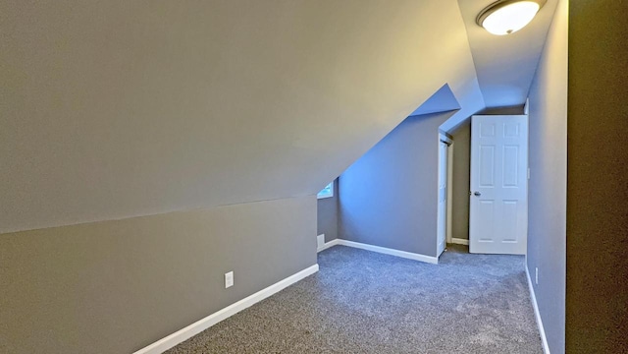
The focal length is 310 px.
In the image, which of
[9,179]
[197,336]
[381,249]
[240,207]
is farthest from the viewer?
[381,249]

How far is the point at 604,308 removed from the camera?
0.77m

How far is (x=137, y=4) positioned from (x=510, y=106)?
4834 millimetres

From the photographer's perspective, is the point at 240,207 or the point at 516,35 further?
the point at 240,207

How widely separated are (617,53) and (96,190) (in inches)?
79.4

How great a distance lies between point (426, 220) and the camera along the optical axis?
3947 mm

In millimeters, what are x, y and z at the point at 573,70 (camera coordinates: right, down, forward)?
(1085, -445, 1275)

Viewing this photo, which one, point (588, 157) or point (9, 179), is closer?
point (588, 157)

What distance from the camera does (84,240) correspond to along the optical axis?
1.70m

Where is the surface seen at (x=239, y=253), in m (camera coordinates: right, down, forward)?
(-0.65, 0.66, 2.66)

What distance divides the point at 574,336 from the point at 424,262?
2745mm

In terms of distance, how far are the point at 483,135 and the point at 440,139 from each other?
0.79 metres

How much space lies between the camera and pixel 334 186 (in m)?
4.78

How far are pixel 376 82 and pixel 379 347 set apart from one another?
180 centimetres

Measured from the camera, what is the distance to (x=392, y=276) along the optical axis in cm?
342

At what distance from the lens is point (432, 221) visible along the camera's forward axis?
12.8 ft

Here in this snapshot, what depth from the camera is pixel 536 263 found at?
2.58 m

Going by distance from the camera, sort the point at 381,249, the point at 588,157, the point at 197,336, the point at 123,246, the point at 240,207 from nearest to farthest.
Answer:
the point at 588,157 < the point at 123,246 < the point at 197,336 < the point at 240,207 < the point at 381,249

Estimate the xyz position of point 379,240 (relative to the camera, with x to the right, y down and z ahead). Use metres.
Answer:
(0.93, 0.91, 4.37)

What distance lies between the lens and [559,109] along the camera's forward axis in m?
1.68

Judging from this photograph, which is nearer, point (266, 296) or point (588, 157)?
point (588, 157)

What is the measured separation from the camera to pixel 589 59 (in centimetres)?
97

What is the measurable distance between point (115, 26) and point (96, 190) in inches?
36.8
